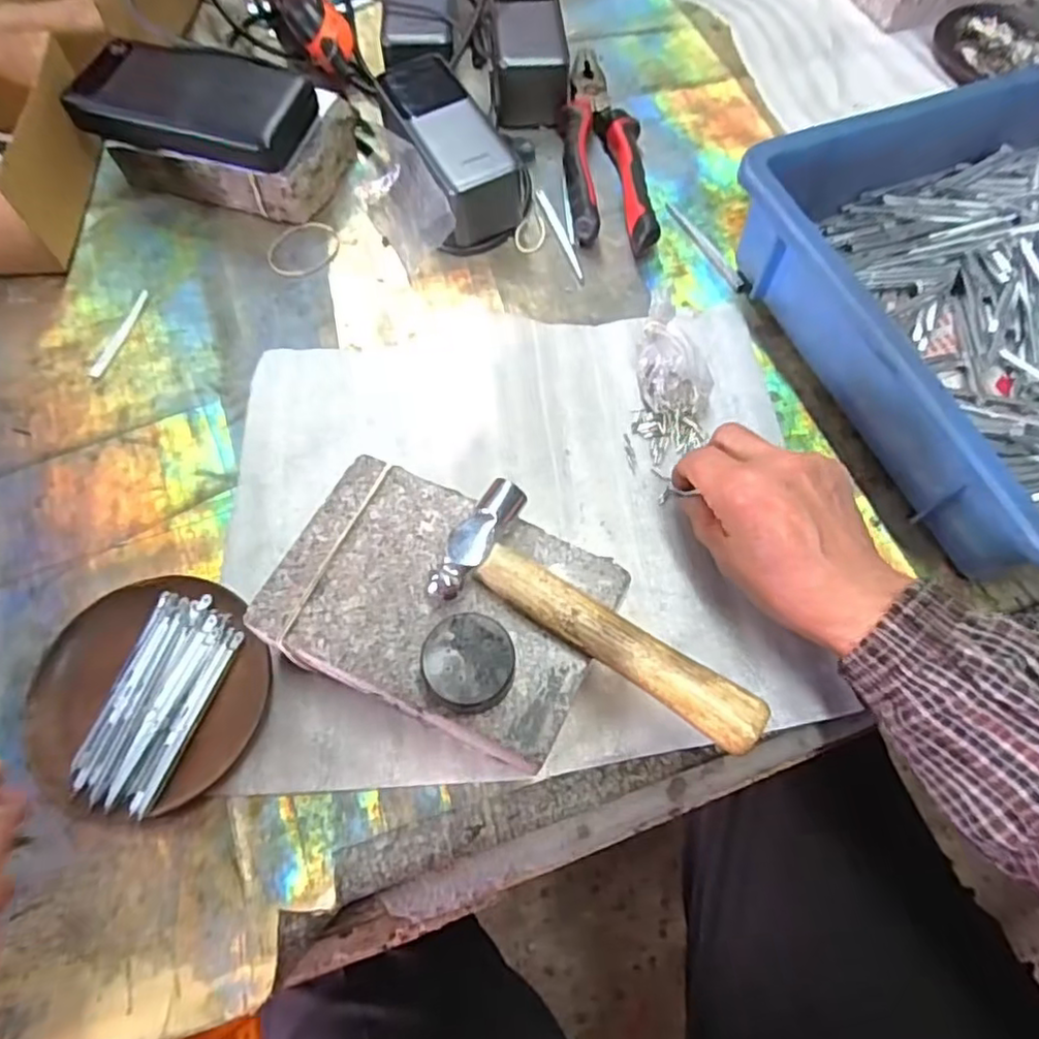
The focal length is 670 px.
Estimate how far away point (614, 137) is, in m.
0.488
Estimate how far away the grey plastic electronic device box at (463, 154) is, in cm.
47.1
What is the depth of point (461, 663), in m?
0.269
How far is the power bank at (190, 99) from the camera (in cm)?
44.9
